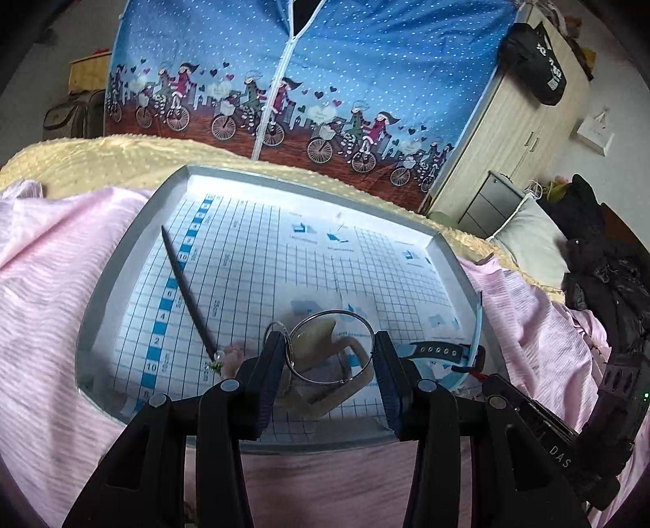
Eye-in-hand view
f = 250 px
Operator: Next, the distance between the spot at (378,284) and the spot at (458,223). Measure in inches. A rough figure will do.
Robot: 46
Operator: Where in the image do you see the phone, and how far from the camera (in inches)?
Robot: phone not found
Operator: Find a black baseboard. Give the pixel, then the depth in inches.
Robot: no black baseboard in view
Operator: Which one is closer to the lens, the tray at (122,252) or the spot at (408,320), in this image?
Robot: tray at (122,252)
